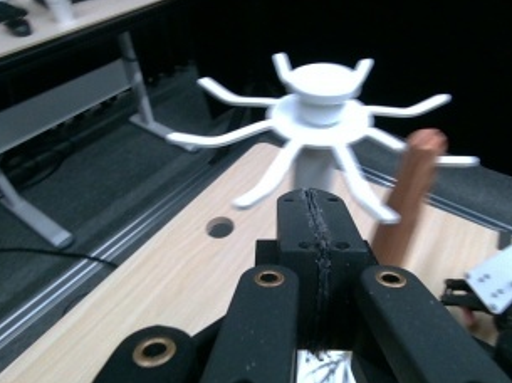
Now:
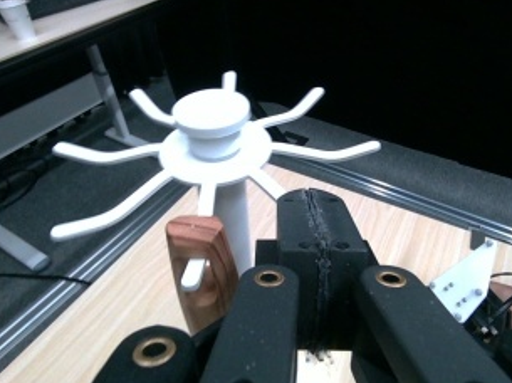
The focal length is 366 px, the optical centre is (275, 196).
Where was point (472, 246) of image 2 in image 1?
[500, 245]
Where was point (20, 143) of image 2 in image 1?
[50, 124]
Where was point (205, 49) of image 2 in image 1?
[234, 40]
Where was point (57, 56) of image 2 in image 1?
[94, 40]
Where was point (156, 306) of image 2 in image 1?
[188, 284]
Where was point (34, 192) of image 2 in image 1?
[60, 172]
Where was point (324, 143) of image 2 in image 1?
hidden
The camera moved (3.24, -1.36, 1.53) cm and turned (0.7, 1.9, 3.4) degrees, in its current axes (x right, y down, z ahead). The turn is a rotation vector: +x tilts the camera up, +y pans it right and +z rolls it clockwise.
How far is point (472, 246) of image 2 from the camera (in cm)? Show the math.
In image 1: (500, 245)
Lens distortion: small
Corrected for the turn = (500, 245) rotated by (-0.7, -1.9, -3.4) degrees = (486, 236)
Parallax in x = 486 − 472 = 14 px
Pixels from centre = 486 − 275 = 211 px
Depth = (focal length × move right − pixels from centre × move ahead) ÷ parallax = (366 × 3.24 − 211 × 1.53) ÷ 14 = (1185.84 − 322.83) ÷ 14 = 863.01 ÷ 14 = 61.6 cm
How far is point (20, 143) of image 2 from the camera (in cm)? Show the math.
In image 1: (50, 124)
Lens distortion: small
Corrected for the turn = (50, 124) rotated by (-0.7, -1.9, -3.4) degrees = (30, 141)
Parallax in x = 30 − 20 = 10 px
Pixels from centre = 30 − 275 = -245 px
Depth = (focal length × move right − pixels from centre × move ahead) ÷ parallax = (366 × 3.24 − (-245) × 1.53) ÷ 10 = (1185.84 − (-374.85)) ÷ 10 = 1560.69 ÷ 10 = 156.1 cm
